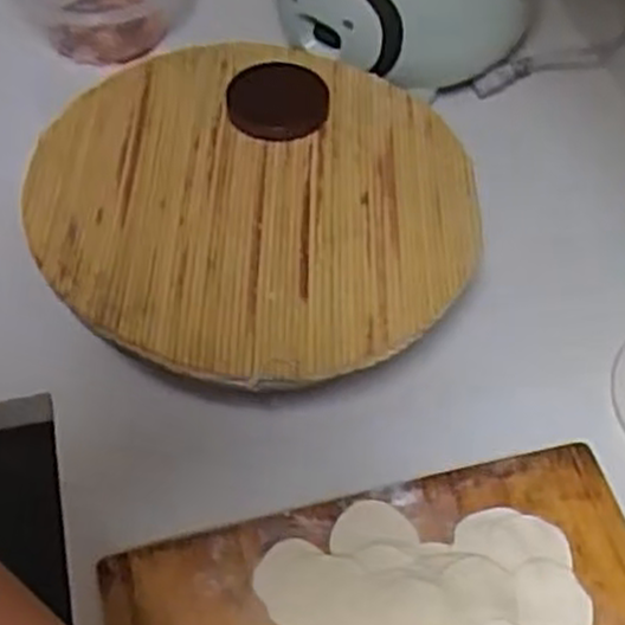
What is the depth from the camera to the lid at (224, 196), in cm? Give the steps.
Edges: (22, 216), (481, 216)
Physical span across the view ≈ 34.8 cm
Span in pixels = 481 - 22 = 459 px
Focal length ≈ 940 px
Depth = focal length × physical span / span in pixels = 940 × 34.8 / 459 = 71.3 cm
